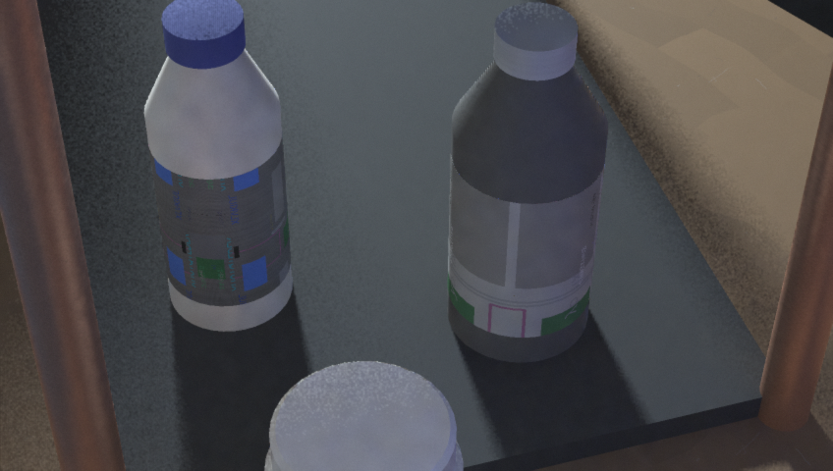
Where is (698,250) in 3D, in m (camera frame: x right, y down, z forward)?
(0.124, 0.007, 0.711)

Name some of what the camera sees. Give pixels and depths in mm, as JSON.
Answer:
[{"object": "bottle", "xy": [525, 192], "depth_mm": 599}]

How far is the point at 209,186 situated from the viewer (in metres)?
0.619

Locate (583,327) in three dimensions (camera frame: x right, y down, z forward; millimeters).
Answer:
(69, 38, 671)

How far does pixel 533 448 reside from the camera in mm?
629

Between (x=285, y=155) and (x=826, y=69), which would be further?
(x=826, y=69)

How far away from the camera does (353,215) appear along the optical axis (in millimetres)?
727

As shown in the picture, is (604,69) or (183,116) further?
(604,69)

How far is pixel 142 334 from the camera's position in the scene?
67.3 centimetres

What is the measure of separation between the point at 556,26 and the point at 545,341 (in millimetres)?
139

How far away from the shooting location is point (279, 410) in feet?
1.667

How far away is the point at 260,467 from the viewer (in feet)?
2.041

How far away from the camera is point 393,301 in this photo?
68.7 centimetres

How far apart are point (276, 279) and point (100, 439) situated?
148 millimetres

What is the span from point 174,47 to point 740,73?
343mm

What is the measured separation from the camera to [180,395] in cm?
64.9

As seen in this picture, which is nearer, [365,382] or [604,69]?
[365,382]
